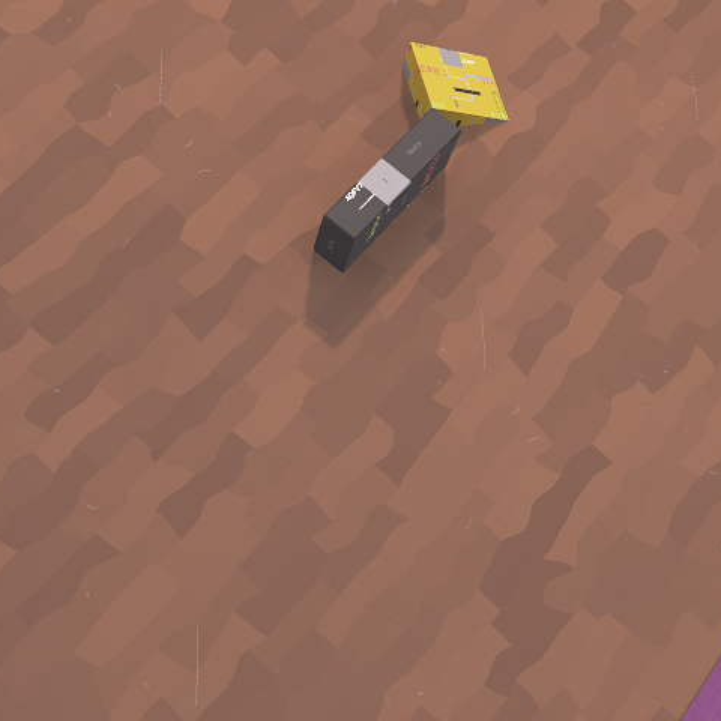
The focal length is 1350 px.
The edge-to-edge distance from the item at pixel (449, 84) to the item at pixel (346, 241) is 1.1 cm.
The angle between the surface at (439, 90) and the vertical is 67 degrees.
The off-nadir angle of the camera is 26 degrees.
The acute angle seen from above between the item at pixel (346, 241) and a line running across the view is 52 degrees.
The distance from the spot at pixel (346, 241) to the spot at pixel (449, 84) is 13.5 cm.
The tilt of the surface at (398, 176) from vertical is 90 degrees.
